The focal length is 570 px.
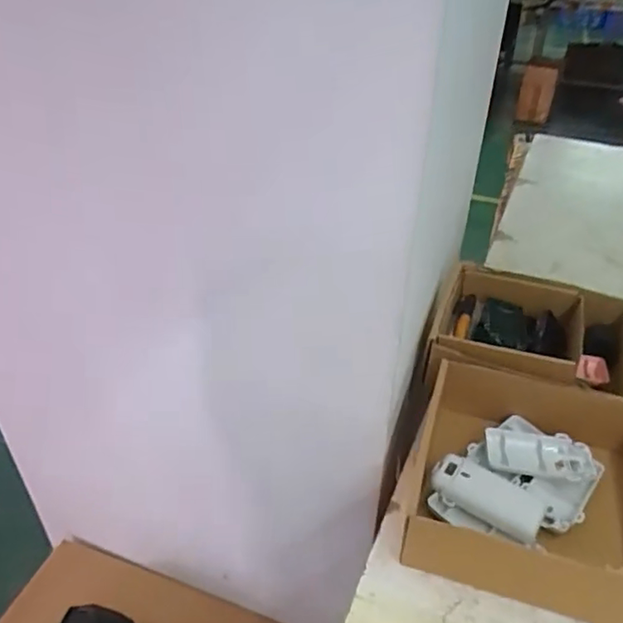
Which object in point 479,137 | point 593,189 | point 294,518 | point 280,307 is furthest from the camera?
point 593,189

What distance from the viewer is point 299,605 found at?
2.441ft

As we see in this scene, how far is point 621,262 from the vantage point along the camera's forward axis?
0.828 meters

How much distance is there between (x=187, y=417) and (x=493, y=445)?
348 mm

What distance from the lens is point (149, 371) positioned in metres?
0.666

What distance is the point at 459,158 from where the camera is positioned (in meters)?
0.876

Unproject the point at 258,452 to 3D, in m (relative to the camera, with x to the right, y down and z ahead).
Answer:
(-0.061, 0.162, 0.660)

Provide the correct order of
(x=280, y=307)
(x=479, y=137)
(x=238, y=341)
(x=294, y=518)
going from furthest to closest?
(x=479, y=137) > (x=294, y=518) > (x=238, y=341) > (x=280, y=307)

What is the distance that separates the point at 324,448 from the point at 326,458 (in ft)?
0.041

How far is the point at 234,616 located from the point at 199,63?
2.506 ft

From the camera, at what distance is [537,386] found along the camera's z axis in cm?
56.1

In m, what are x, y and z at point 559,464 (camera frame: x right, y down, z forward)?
(0.229, 0.141, 0.537)

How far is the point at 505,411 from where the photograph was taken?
58.4 cm

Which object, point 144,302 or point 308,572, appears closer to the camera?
point 144,302

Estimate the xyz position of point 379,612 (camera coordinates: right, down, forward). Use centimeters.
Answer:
(5.2, 23.0, 44.5)

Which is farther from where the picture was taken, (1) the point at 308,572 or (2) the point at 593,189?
(2) the point at 593,189

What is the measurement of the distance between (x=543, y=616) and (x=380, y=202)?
338 millimetres

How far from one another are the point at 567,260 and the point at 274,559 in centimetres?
58.1

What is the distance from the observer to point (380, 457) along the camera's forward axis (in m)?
0.581

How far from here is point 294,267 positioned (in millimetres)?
492

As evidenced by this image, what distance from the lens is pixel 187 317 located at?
59.0cm

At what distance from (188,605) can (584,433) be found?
2.001 feet

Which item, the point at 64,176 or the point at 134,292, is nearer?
the point at 64,176
